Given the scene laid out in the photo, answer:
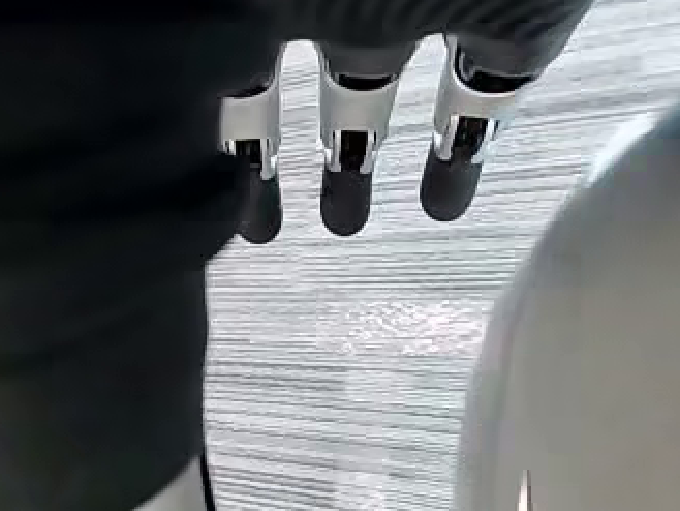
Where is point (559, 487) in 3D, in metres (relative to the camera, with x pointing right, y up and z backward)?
(0.056, -0.060, -0.162)

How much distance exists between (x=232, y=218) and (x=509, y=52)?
0.073 m

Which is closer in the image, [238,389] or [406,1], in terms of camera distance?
[406,1]

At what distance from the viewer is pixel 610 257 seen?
0.487ft

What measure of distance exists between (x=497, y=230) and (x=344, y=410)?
0.231m

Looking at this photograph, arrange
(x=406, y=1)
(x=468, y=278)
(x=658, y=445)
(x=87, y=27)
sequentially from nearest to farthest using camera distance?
(x=87, y=27) → (x=406, y=1) → (x=658, y=445) → (x=468, y=278)

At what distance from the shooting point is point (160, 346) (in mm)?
63

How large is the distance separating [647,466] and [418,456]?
0.465m

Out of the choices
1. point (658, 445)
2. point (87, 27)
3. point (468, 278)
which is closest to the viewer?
point (87, 27)

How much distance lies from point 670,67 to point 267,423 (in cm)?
51.3

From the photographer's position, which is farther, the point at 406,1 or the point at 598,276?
the point at 598,276

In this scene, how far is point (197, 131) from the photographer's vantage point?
0.061 meters

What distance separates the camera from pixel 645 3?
0.616 metres

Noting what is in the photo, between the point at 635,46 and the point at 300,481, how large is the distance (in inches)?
20.64

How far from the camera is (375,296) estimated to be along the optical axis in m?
0.640

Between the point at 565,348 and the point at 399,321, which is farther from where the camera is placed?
the point at 399,321

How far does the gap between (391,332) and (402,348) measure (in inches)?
0.79

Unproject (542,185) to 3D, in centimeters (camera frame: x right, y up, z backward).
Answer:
(19.1, 6.6, -60.6)

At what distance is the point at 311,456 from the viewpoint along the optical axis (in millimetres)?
619

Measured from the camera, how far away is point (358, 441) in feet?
1.985

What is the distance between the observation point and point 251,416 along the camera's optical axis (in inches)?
25.81

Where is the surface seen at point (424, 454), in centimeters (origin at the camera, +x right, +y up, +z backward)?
(7.8, -18.5, -57.8)

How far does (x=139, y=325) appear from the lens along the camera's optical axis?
0.060 meters
